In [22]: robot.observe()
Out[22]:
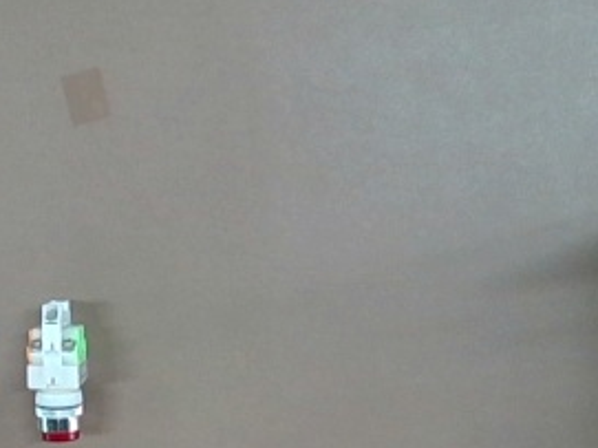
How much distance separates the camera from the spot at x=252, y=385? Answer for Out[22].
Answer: Around 0.519 m.
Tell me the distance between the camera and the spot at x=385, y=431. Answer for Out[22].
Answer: Around 0.528 m.
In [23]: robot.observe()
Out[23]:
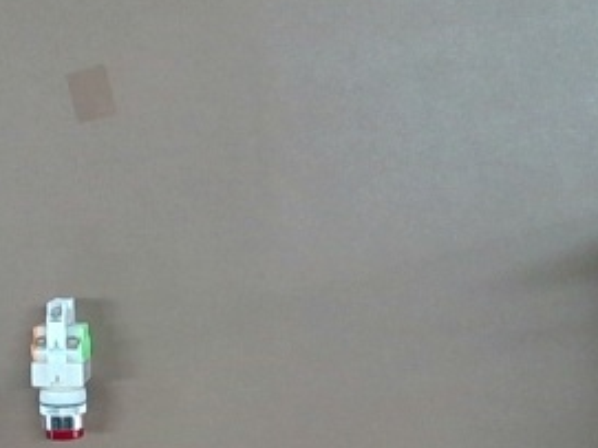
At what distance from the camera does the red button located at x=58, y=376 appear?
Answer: Around 0.465 m.
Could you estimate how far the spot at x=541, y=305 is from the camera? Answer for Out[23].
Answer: Around 0.537 m.
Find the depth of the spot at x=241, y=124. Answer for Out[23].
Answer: Around 0.517 m.
